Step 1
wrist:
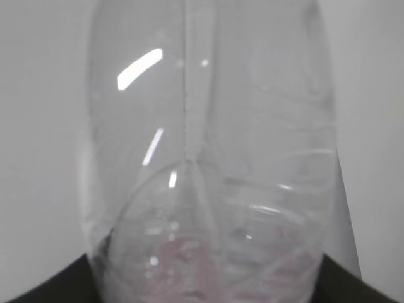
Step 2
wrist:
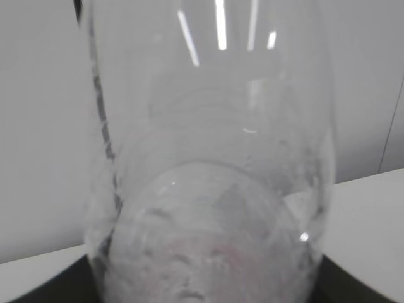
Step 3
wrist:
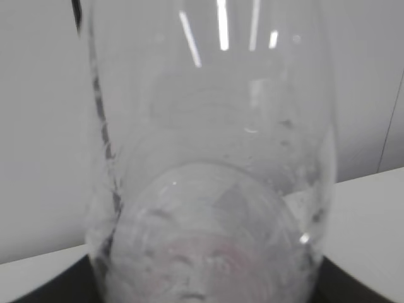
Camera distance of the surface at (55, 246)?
About 33.1 cm

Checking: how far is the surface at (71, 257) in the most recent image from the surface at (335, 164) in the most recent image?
About 34.4 cm

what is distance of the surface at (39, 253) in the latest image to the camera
About 32.8 cm

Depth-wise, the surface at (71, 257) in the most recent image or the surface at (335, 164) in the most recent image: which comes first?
The surface at (71, 257) in the most recent image

